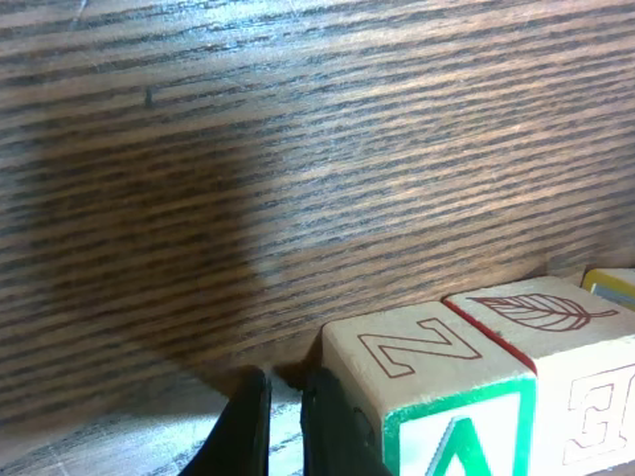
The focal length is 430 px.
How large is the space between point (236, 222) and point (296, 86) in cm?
2.8

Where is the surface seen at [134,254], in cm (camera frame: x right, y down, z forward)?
(-3.5, 0.3, 7.9)

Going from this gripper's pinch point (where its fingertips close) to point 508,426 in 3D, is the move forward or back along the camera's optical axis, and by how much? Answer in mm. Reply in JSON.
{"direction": "back", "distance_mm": 17}

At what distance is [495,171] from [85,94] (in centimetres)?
8.4

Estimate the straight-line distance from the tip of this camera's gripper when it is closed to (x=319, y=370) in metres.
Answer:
0.013

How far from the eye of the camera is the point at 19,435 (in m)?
0.082

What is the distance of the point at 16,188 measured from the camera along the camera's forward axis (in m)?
0.069

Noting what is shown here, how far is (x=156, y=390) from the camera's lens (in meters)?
0.088

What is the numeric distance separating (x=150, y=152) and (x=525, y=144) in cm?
8.0

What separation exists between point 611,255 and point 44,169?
0.436 ft

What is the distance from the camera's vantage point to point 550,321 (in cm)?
8.9

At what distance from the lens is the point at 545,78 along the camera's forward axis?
9.6 centimetres

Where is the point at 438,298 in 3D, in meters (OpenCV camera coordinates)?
(0.028, 0.014, 0.104)

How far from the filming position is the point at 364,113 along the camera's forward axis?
85 mm

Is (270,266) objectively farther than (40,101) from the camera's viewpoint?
Yes

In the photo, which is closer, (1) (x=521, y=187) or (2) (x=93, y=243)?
(2) (x=93, y=243)

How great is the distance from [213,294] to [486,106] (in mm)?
69

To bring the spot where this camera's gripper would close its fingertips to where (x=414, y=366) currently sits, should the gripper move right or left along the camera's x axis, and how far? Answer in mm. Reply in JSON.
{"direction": "right", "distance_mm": 26}

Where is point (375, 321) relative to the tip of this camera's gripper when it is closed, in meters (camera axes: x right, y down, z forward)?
(0.021, -0.016, 0.000)

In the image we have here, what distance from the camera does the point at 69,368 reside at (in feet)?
0.265

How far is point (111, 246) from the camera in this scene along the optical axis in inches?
3.03

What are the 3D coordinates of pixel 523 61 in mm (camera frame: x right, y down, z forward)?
(43, -37, 93)

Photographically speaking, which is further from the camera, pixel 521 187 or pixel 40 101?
pixel 521 187

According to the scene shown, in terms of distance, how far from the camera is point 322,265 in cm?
9.2

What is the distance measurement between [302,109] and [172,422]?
0.235 feet
